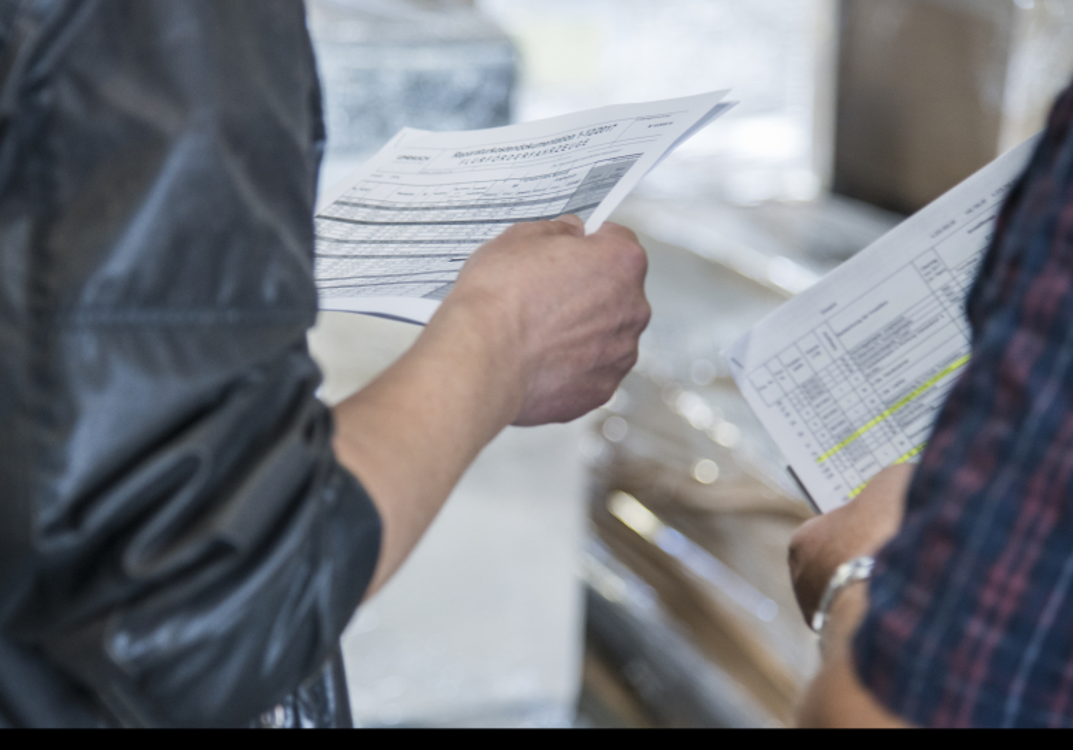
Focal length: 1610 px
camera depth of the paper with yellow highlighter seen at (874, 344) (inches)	33
